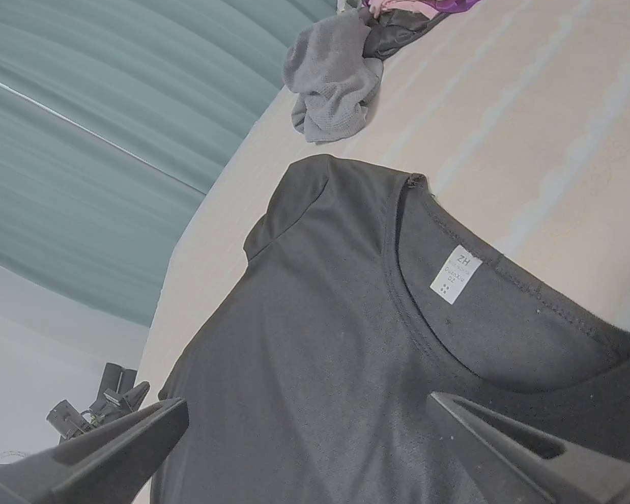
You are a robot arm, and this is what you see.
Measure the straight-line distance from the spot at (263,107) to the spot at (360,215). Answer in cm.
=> 149.7 cm
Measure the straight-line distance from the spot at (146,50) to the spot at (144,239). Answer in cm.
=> 134.7 cm
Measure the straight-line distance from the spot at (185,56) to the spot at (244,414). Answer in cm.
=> 169.8 cm
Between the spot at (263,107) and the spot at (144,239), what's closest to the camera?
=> the spot at (263,107)
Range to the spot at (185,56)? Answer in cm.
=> 118.0 cm
